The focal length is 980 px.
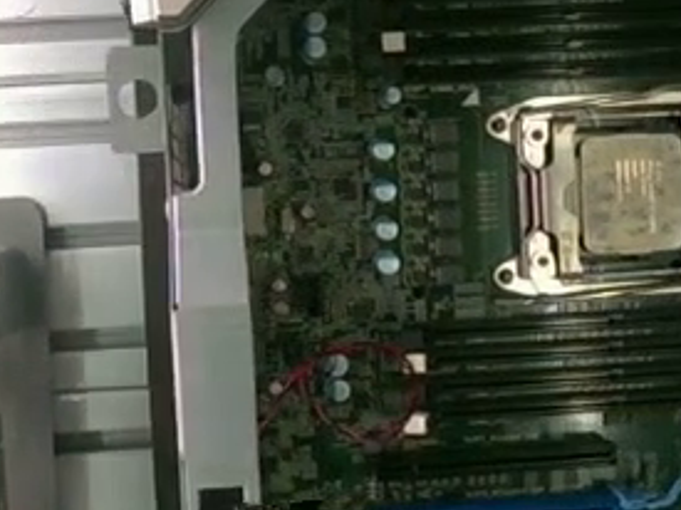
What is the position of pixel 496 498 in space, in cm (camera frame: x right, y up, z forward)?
(5.7, -9.1, 37.4)

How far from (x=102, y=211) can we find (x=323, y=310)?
9.3cm

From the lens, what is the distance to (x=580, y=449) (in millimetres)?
374

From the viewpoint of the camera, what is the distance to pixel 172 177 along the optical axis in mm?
221

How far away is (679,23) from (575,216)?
0.269 feet

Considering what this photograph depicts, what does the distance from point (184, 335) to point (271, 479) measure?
0.170 meters

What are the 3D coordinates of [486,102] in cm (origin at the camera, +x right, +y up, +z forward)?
(5.3, 5.6, 36.6)

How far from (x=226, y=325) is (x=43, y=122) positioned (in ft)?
0.630

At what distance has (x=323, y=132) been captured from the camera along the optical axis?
14.14 inches

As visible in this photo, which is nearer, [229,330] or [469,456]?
[229,330]

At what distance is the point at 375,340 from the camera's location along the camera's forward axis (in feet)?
1.196

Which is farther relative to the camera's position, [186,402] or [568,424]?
[568,424]

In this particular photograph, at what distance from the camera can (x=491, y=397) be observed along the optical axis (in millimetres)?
371

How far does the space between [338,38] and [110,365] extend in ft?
0.496

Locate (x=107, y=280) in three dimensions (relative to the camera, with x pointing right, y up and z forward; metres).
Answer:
(-0.090, -0.010, 0.370)

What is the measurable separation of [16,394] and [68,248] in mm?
59

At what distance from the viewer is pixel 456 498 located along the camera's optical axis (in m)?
0.372

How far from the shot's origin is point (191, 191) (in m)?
0.222

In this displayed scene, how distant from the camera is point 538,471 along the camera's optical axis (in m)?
0.375

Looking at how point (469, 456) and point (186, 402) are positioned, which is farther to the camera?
point (469, 456)

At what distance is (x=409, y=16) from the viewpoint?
35.5cm
